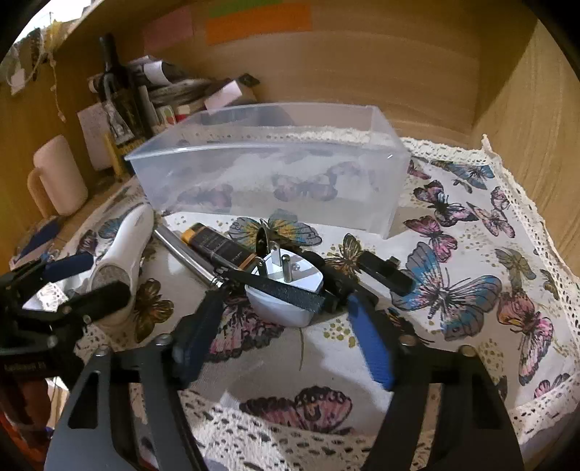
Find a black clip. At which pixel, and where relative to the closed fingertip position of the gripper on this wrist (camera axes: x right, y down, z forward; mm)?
(384, 272), offset (70, -14, 18)

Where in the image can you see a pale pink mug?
(58,178)

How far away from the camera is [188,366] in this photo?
0.063m

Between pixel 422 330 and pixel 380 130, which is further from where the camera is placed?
pixel 380 130

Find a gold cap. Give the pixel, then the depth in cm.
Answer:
[191,232], 18.3 cm

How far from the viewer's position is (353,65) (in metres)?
0.287

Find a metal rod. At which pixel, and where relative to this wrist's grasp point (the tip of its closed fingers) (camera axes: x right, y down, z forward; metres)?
(185,257), offset (-0.079, -0.023, 0.035)

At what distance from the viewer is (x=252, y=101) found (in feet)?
1.166

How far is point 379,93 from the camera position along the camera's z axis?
1.019 ft

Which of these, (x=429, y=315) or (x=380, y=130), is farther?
(x=380, y=130)

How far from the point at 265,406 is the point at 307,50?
465 mm

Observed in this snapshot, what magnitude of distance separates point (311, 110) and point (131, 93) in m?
0.298

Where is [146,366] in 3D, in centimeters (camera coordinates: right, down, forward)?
(-4.7, 4.3, 5.7)

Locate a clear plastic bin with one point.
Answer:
(268, 174)

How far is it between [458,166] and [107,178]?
67.2 cm

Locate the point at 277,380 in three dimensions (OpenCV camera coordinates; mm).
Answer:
(-4, 76, 105)

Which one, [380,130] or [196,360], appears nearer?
[196,360]

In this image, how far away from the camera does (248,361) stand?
0.372 feet

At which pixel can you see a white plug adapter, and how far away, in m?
[280,311], 0.116 m

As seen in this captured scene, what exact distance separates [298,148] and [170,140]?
0.630 feet

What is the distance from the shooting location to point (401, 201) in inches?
8.19

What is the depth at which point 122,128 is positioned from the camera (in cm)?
26.5

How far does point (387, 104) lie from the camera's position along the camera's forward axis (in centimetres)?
32.0
